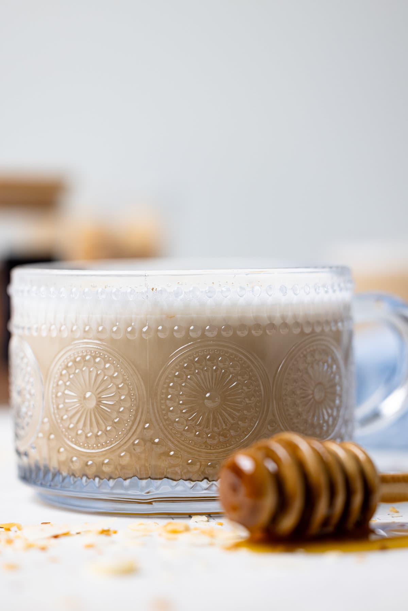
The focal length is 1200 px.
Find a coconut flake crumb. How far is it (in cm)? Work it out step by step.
Position in the image: (115, 567)
Edge pixels: (89, 568), (138, 566)
Size in pixels = √((138 - 89)² + (568 - 566)²) = 49 px
Actual size ≈ 1.3 cm
Depth = focal length · actual size / size in pixels = 1200 · 1.3 / 49 = 31.8 cm
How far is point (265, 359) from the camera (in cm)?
37.4
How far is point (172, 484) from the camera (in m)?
0.37
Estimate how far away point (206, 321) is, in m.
0.37
